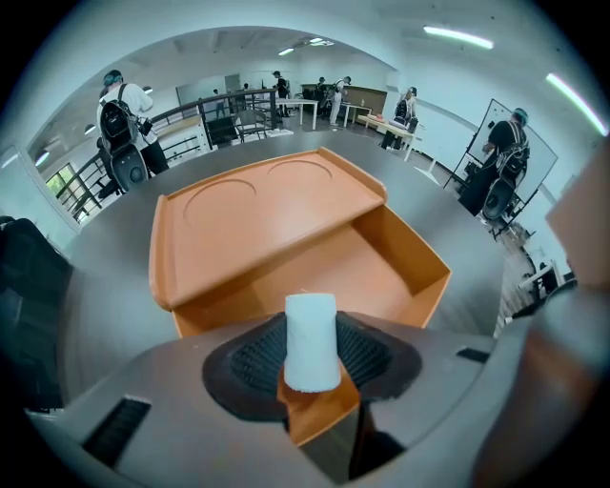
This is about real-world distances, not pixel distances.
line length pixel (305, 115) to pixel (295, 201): 5825 millimeters.
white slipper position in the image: No white slipper in view.
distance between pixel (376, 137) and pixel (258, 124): 3032 millimeters.
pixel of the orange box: (276, 219)
